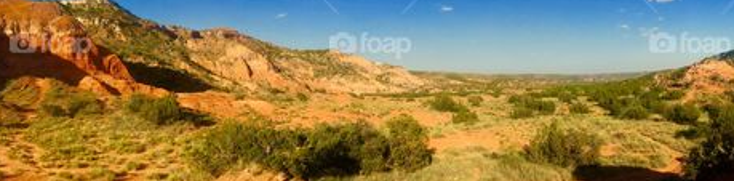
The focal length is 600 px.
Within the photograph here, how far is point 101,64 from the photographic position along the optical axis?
49152 millimetres

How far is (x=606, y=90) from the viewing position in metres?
51.0

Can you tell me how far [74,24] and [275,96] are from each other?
2077 cm

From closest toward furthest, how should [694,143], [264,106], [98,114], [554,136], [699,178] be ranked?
1. [699,178]
2. [554,136]
3. [694,143]
4. [98,114]
5. [264,106]

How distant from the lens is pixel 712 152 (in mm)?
12977

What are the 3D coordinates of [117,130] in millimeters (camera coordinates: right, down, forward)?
(-12279, 1959, 28640)

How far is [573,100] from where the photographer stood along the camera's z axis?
45094 millimetres

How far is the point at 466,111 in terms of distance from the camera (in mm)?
35087

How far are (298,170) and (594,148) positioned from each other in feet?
28.4

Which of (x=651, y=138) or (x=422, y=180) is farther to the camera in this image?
(x=651, y=138)

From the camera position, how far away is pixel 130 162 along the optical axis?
20.0 meters

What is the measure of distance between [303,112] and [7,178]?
71.6 ft

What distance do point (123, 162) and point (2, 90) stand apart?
84.2 ft

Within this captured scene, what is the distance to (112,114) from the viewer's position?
111 ft

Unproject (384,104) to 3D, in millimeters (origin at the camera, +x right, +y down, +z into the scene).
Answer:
(1177, 1060, 44374)

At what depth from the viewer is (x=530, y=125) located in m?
26.7

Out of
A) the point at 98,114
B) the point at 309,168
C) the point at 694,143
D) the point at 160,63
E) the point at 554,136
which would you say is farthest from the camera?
the point at 160,63

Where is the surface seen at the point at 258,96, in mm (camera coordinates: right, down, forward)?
(-9271, 535, 49693)

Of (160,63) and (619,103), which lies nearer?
(619,103)

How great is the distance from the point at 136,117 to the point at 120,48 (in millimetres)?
38612

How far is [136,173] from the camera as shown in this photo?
59.4 feet

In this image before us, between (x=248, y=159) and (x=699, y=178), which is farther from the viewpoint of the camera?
(x=248, y=159)

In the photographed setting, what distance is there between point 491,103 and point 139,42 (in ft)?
165
